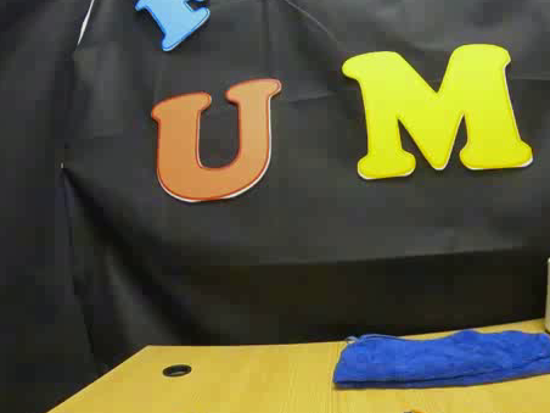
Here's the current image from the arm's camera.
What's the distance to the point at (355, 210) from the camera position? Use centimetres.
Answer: It's 70.6 cm away.
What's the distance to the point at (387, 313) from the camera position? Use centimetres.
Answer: It's 68.0 cm away.
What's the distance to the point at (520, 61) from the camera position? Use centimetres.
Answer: It's 63.0 cm away.
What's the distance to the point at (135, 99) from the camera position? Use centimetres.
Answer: It's 88.8 cm away.
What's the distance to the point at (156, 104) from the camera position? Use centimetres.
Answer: It's 87.6 cm away.
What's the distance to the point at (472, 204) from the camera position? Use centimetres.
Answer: It's 64.3 cm away.
